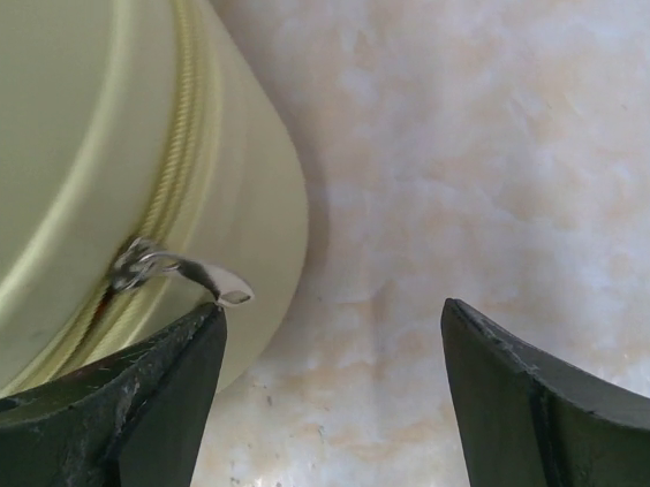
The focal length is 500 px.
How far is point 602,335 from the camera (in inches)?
7.09

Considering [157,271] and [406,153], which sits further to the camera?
[406,153]

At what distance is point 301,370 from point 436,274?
76 millimetres

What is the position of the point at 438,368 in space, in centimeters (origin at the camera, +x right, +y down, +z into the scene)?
(4.7, 5.2, 20.4)

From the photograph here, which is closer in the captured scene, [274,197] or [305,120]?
[274,197]

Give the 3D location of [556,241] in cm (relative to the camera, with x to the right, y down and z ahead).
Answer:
(9.2, -0.1, 19.3)

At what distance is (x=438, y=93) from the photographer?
0.228 m

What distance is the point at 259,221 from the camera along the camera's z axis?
19.2cm

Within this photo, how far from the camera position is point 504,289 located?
0.652 ft

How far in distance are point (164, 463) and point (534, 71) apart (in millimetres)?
203

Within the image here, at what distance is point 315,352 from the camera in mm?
230

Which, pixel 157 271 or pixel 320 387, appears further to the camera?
pixel 320 387

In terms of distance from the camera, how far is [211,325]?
14.0cm

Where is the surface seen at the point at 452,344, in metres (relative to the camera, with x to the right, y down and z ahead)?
(0.035, 0.028, 0.136)

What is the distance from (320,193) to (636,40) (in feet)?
0.489

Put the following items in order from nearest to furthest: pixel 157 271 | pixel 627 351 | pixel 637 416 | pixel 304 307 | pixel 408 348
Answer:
pixel 637 416 → pixel 157 271 → pixel 627 351 → pixel 408 348 → pixel 304 307

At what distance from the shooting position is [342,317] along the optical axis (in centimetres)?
22.7

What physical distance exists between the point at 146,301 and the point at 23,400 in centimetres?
6.8

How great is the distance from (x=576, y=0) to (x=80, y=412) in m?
0.236

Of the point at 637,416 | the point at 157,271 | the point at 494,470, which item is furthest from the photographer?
the point at 157,271

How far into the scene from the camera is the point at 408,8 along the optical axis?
24.4 centimetres

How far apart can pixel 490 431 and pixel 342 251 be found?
137 mm

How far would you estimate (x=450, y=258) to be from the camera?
211 mm
